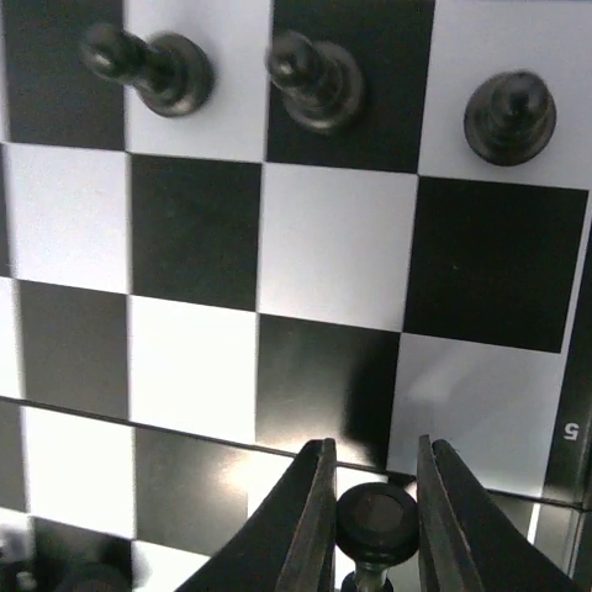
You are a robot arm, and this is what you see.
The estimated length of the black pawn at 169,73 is 2.3 cm.
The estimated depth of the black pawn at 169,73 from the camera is 8.8 cm.
